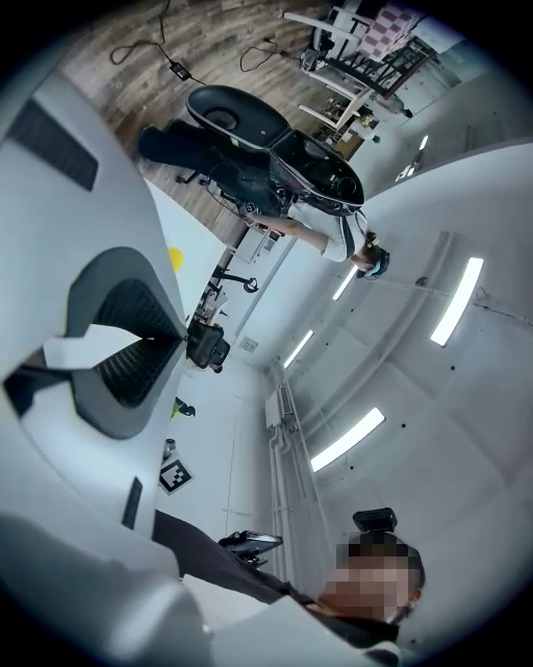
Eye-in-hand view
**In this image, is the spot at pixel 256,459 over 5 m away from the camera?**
No

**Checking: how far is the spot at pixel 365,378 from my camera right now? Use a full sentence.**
Seen from the camera, the spot at pixel 365,378 lies at a depth of 2.41 m.

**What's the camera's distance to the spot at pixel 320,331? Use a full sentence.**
Seen from the camera, the spot at pixel 320,331 lies at a depth of 4.05 m.

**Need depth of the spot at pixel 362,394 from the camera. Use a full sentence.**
The distance between the lens and the spot at pixel 362,394 is 2.53 m.

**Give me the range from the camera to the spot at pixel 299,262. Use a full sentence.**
In this image, the depth of the spot at pixel 299,262 is roughly 4.45 m.

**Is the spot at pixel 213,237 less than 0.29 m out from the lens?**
No

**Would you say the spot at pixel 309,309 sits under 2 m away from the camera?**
No

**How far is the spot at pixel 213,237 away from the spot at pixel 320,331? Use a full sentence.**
As the crow flies, the spot at pixel 213,237 to the spot at pixel 320,331 is 3.85 m.

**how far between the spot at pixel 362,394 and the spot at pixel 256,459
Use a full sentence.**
The vector from the spot at pixel 362,394 to the spot at pixel 256,459 has a length of 2.43 m.

